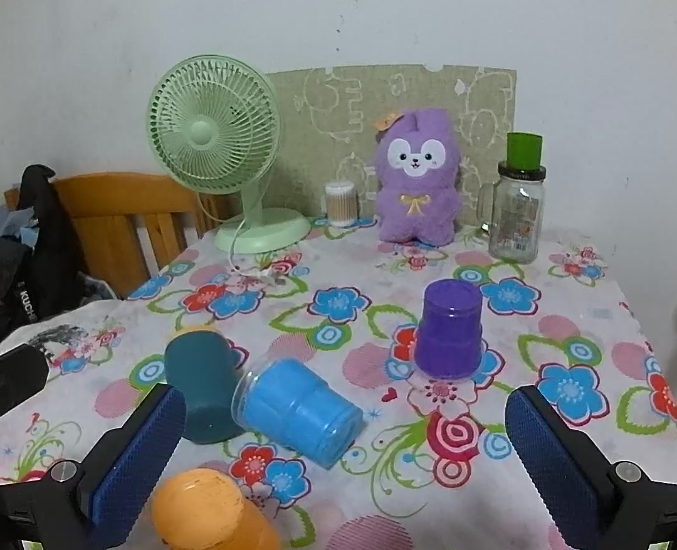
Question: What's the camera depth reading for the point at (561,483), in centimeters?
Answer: 7.0 cm

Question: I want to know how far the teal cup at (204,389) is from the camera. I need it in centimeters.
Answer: 28.7 cm

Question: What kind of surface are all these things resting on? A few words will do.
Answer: A table with a floral tablecloth

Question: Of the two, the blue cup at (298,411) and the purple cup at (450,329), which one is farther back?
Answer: the purple cup

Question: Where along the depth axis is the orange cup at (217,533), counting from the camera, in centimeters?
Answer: 15.3 cm

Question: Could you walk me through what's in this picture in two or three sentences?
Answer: Several colorful cups, in purple, blue, teal and orange, sit on a table with a bright floral cover, with black gripper fingers reaching in from the bottom corners. Behind them are a pale green fan, a small container of thin sticks, a purple plush toy and a glass mug-style jar with a green cup on its lid. A wooden chair with dark items on it stands to the left, against a plain pale wall.

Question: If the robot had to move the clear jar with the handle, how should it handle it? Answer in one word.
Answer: Gently

